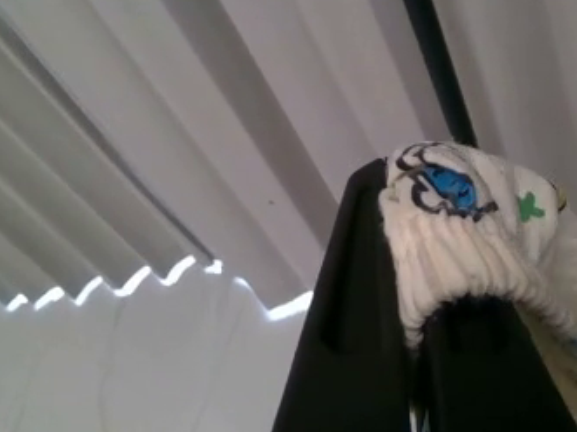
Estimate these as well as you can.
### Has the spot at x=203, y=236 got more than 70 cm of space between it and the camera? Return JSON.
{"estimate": true}

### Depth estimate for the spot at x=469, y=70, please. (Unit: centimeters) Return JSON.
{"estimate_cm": 95.3}

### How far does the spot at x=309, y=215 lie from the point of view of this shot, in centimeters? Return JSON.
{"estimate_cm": 132.0}

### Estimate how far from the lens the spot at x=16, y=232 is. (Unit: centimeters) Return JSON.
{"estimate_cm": 182.8}

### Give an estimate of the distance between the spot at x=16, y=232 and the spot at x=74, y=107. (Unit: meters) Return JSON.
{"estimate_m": 0.649}

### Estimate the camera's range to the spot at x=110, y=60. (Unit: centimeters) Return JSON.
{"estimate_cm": 110.7}

